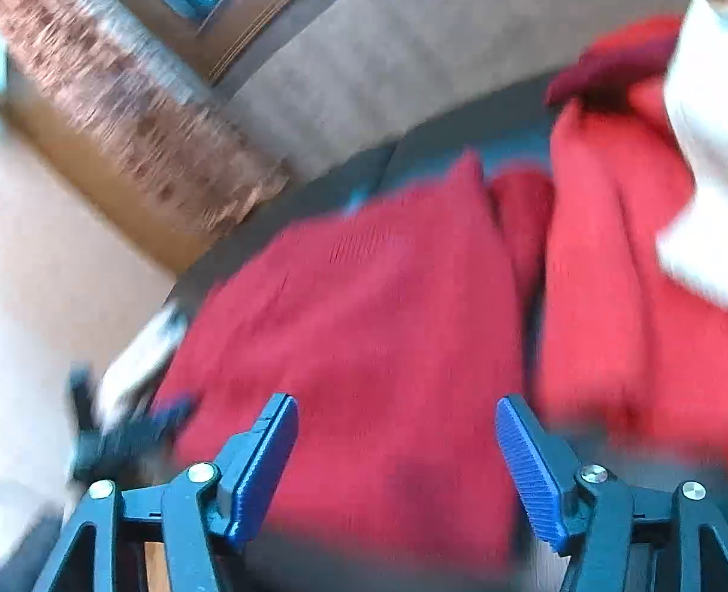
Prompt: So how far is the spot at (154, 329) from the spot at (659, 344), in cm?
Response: Estimated: 76.0 centimetres.

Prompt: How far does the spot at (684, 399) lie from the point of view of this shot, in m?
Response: Depth: 0.106 metres.

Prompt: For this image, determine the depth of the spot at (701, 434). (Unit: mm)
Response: It's about 95 millimetres away.

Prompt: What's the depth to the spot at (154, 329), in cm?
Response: 65.1 centimetres or so.

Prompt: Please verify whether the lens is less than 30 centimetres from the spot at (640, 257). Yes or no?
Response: Yes

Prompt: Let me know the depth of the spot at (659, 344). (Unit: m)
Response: About 0.125 metres.

